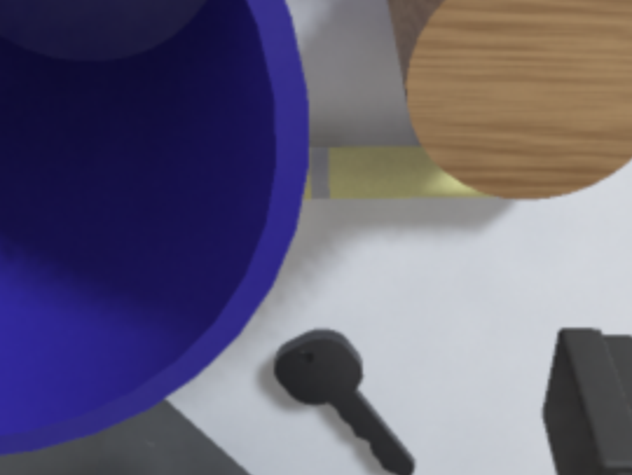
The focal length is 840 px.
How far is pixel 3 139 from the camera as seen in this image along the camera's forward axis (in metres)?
0.14

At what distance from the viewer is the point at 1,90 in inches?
5.61

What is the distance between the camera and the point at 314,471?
0.22 metres

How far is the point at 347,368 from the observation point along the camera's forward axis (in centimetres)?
19.7

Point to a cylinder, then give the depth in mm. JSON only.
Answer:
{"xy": [525, 40], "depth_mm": 106}

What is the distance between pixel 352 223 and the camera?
178 mm

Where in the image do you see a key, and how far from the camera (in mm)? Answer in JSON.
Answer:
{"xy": [340, 391], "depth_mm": 201}

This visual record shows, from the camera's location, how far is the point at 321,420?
211 millimetres

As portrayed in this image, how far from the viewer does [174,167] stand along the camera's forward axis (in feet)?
0.39
